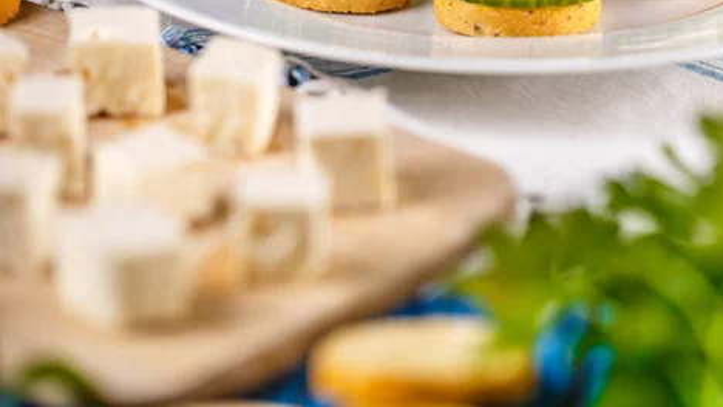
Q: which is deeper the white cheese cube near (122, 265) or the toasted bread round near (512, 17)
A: The toasted bread round
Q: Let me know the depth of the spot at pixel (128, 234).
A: Approximately 36.7 cm
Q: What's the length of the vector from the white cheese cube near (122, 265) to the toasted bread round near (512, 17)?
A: Approximately 16.6 cm
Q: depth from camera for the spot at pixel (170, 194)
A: Approximately 39.6 cm
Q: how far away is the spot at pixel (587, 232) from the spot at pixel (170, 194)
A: Approximately 8.5 cm
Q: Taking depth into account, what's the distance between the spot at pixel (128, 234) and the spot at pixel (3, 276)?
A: Approximately 3.0 cm
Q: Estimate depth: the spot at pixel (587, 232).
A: Approximately 36.1 cm
